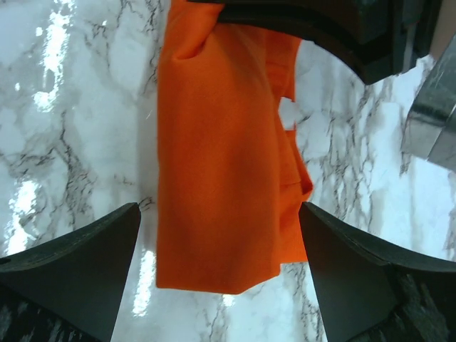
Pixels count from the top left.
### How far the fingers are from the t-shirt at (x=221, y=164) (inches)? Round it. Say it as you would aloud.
one inch

